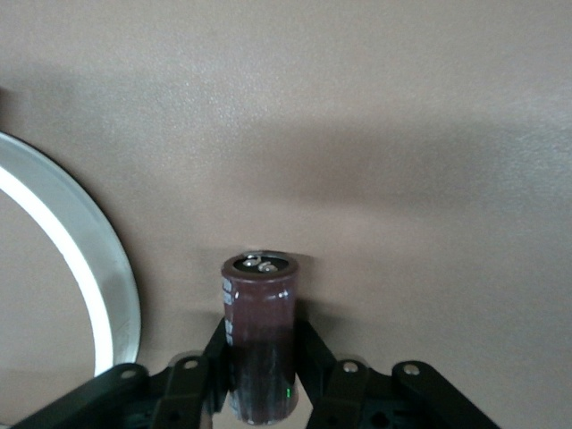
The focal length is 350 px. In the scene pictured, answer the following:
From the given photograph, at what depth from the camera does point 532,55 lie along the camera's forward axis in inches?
4.64

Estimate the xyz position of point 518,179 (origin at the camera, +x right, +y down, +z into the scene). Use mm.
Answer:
(85, -15, 127)

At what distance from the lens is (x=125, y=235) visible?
15.0 cm

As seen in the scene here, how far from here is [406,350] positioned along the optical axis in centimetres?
14.8

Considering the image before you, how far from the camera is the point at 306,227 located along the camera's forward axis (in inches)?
5.53

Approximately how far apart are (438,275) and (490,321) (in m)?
0.030

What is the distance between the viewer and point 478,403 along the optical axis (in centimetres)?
15.0

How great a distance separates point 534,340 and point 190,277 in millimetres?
146

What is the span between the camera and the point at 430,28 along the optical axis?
0.119m

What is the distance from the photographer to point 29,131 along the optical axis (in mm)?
144

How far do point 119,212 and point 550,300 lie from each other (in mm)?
181

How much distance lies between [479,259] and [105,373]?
14.1 centimetres

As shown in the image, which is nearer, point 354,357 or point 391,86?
point 391,86

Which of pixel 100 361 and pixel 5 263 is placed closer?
pixel 100 361

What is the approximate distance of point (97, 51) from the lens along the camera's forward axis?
13.3cm

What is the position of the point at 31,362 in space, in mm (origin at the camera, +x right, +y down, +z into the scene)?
(-129, 72, 172)

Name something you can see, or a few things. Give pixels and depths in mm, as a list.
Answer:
- dark maroon electrolytic capacitor [259, 340]: 125 mm
